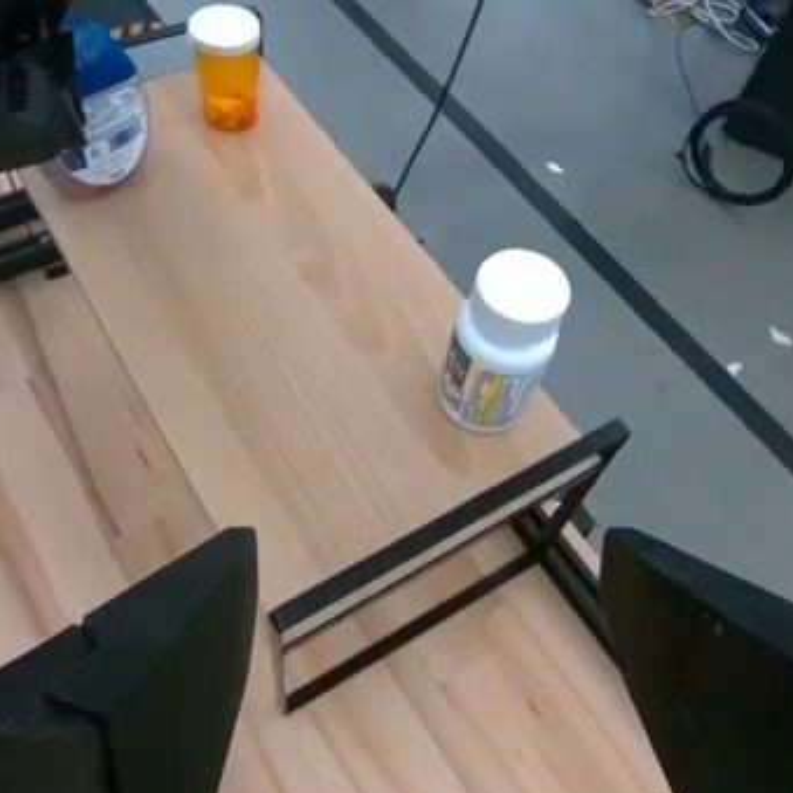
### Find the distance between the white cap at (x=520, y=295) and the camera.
around 13.5 inches

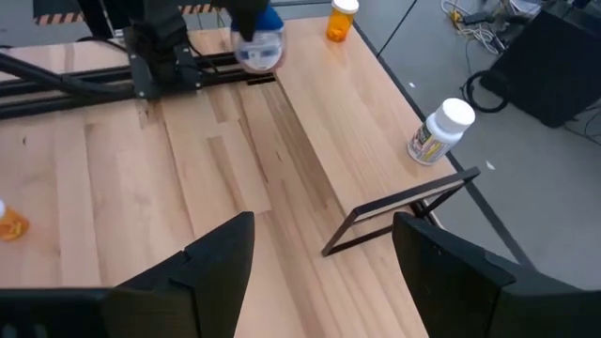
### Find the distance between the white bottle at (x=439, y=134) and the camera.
around 15.7 inches

